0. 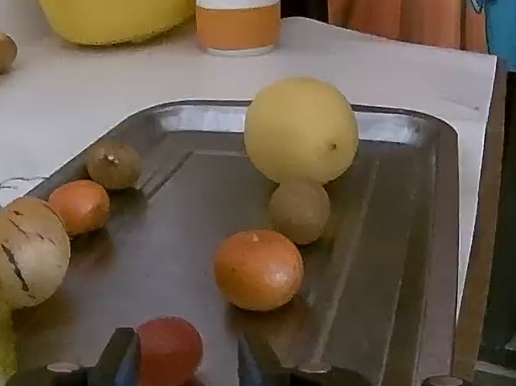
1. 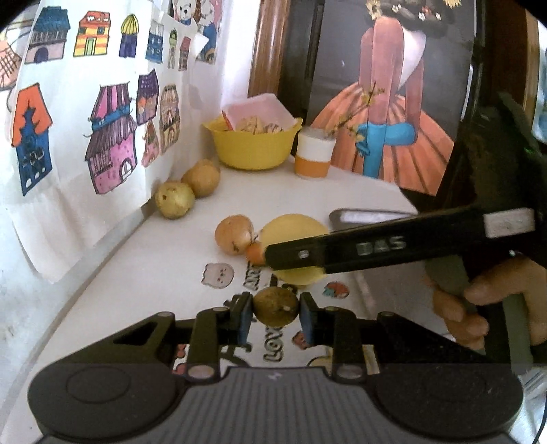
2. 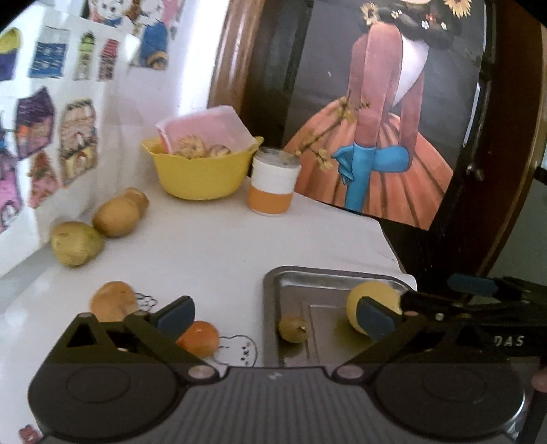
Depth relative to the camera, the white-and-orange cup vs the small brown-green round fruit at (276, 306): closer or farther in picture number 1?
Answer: farther
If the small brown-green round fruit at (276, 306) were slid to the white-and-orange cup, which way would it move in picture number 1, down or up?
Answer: up
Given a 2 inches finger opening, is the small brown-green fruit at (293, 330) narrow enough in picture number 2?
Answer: yes
